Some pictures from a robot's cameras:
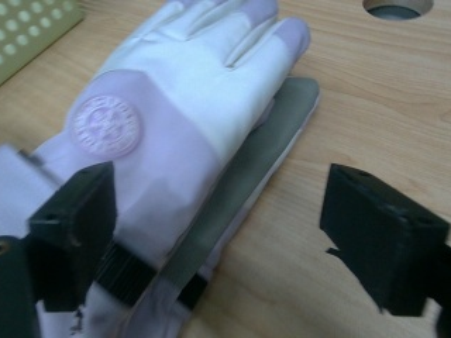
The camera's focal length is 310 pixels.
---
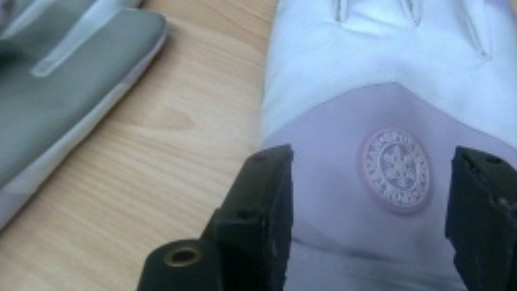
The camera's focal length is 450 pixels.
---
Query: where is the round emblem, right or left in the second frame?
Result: right
